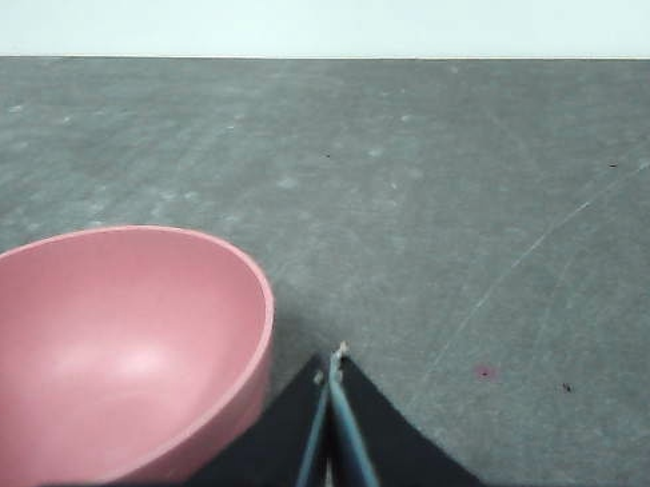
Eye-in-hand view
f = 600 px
**Question:** how far away is the spot at <645, 38> from the camera in this shot
A) 282 cm B) 140 cm C) 69 cm
**Answer:** C

**Question:** Based on this photo, what's the distance between the spot at <405, 412> and the red bowl near <80, 356>?
A) 25 cm B) 15 cm
**Answer:** B

**Question:** What's the camera's distance to the red bowl near <80, 356>?
A) 19 cm B) 28 cm C) 13 cm
**Answer:** B

**Question:** Need the farther of the spot at <163, 146> and the spot at <260, 320> from the camera.
A) the spot at <163, 146> B) the spot at <260, 320>
**Answer:** A

**Question:** What's the range from the camera to the spot at <405, 412>?
A) 28 cm B) 47 cm
**Answer:** A

**Question:** How far from the camera would you say the spot at <410, 318> is?
A) 33 cm B) 15 cm C) 22 cm
**Answer:** A

**Question:** Answer this for the image: the spot at <579, 454> closer to the camera than the spot at <517, 223>?
A) No B) Yes
**Answer:** B

